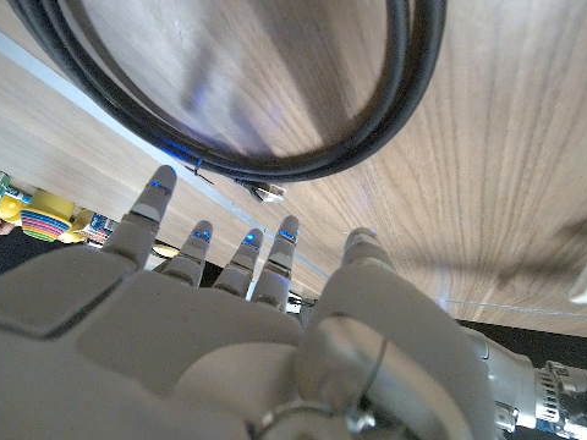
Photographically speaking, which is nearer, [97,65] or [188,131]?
[97,65]

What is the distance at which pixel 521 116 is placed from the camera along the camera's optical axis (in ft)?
0.43

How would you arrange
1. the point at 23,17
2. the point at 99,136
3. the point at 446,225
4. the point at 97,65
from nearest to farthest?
the point at 23,17, the point at 97,65, the point at 99,136, the point at 446,225

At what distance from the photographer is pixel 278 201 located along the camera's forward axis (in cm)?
22.3

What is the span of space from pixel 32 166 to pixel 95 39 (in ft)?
0.82

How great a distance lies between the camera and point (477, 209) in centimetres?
21.1

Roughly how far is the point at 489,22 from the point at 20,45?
0.21m

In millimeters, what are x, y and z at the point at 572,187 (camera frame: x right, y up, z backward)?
(161, 17, -171)

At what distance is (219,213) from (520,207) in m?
0.27

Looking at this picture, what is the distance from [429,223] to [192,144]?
0.671ft

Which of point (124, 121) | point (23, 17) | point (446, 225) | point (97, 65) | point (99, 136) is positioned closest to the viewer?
point (23, 17)

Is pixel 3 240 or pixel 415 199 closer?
pixel 415 199

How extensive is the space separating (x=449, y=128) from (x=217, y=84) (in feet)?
0.39

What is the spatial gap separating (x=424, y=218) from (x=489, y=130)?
106mm

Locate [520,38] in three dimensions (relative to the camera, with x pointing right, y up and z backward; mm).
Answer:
(78, 58, -101)

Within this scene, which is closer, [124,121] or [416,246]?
[124,121]

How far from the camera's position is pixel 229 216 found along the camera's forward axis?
32.0 centimetres

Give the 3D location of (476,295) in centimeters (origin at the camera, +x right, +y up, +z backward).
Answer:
(28.2, -10.9, -44.2)

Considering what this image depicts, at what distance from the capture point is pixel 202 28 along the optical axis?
0.369ft

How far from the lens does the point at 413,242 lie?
0.29 metres

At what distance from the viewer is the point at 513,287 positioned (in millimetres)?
378

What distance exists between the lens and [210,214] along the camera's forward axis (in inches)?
12.71

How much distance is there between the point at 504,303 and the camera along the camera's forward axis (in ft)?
1.50
